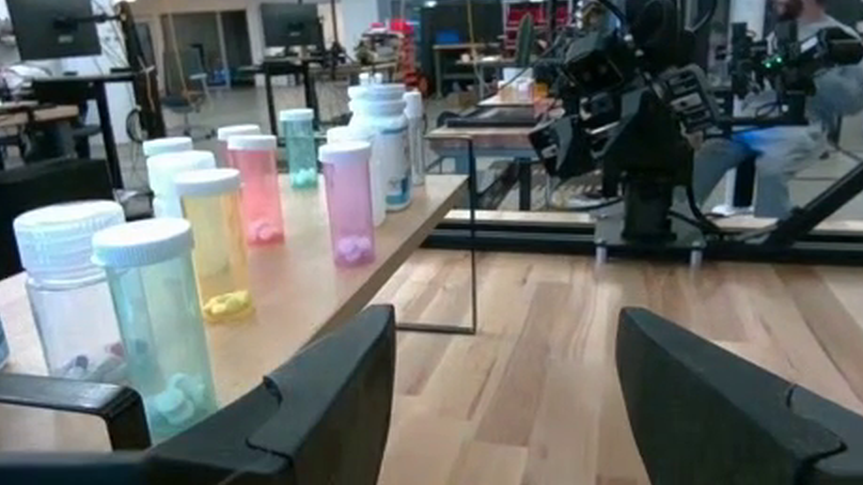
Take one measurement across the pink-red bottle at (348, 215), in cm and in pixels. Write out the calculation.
Real span ≈ 6.4 cm
Opposite edges: (344, 141), (351, 265)
Span in the image = √((351 − 344)² + (265 − 141)²) = 124 px
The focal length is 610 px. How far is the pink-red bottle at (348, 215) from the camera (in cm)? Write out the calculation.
Distance = focal length × real span ÷ span in the image = 610 × 6.4 ÷ 124 = 31.5 cm
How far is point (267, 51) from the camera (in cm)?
429.4
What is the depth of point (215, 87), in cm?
437.5
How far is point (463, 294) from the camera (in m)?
0.645
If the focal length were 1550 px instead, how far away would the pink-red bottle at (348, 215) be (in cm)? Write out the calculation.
Distance = focal length × real span ÷ span in the image = 1550 × 6.4 ÷ 124 = 80.0 cm
